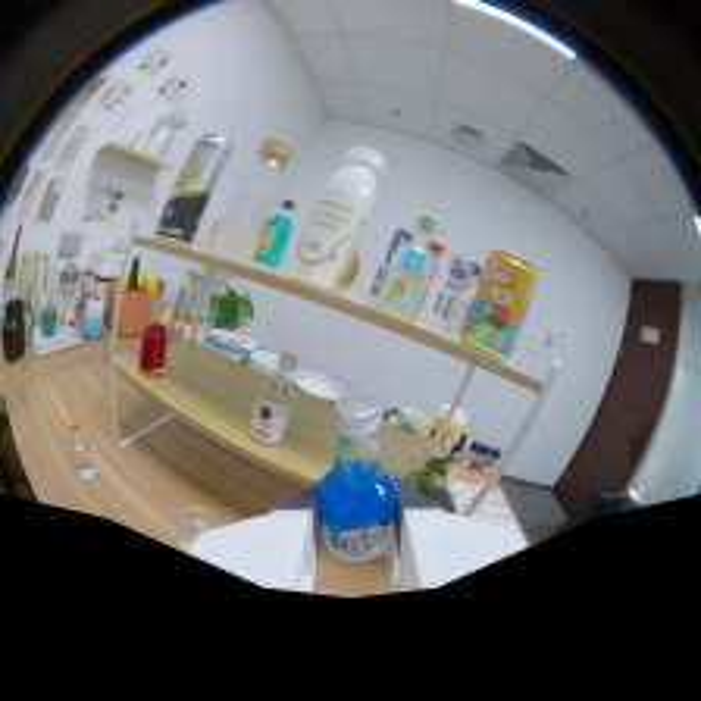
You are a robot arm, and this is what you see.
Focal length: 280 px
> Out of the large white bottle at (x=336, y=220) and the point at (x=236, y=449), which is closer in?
The large white bottle at (x=336, y=220)
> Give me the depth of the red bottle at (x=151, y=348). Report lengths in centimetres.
27.1 cm
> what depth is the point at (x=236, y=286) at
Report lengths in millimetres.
2039 mm
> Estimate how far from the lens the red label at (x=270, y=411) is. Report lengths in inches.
10.0 in
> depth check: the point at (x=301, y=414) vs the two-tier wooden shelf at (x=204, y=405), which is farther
The point at (x=301, y=414)
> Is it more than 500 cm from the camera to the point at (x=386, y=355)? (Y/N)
N
